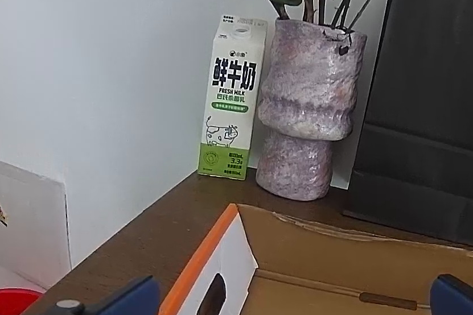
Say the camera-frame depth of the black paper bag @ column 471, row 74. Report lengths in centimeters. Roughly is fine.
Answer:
Looks like 51 centimeters.
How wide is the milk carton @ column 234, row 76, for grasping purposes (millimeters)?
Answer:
Something like 70 millimeters.
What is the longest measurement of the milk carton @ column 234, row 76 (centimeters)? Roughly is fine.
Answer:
That's around 23 centimeters.
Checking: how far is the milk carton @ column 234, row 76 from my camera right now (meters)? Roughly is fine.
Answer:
The milk carton @ column 234, row 76 sits about 0.58 meters away.
